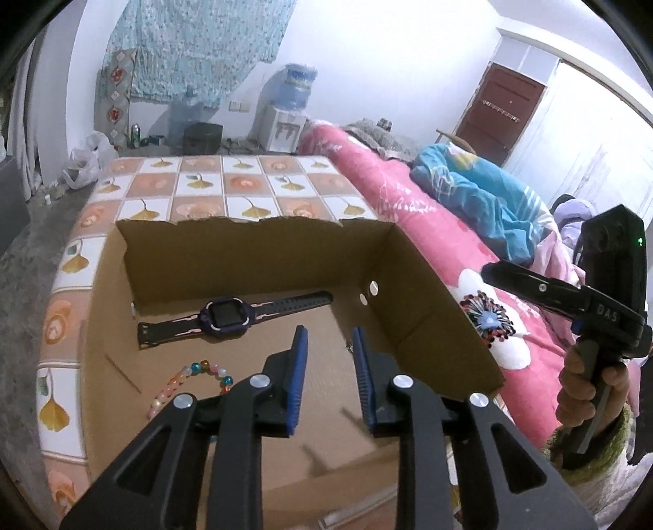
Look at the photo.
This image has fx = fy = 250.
1. Find the real distance, not the image one, between the point at column 207, row 264 and the point at column 445, row 118. Answer in millimetres.
about 2983 mm
2. What is the depth value of the point at column 354, row 155? Answer in millimetres.
about 663 mm
3. Need depth of the point at column 207, row 264 from the camera. Answer in millimetres.
about 218 mm
4. Estimate the depth separation of the point at column 415, row 374 relative to the point at column 458, row 325. Answer in millimetres.
about 52 mm
